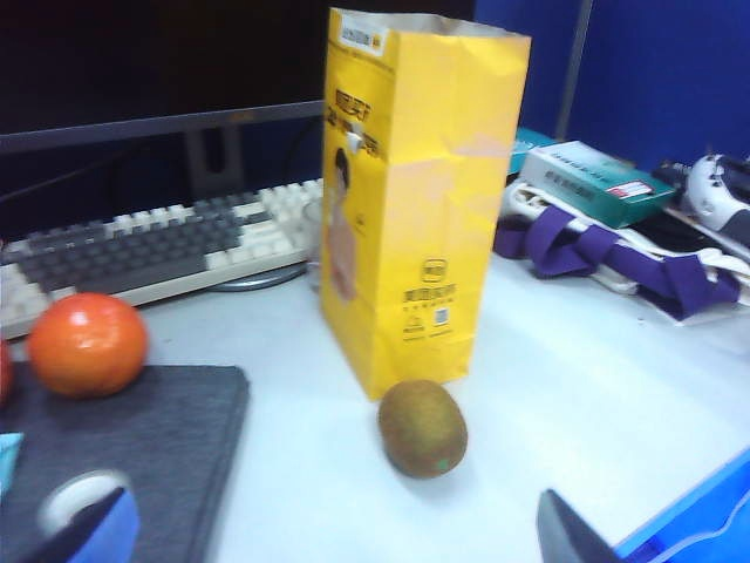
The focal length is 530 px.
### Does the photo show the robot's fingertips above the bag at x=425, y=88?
No.

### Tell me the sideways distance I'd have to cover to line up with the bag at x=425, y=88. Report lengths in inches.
Just about 1.2in to the right.

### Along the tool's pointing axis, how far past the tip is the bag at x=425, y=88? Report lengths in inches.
Close to 11.0in.

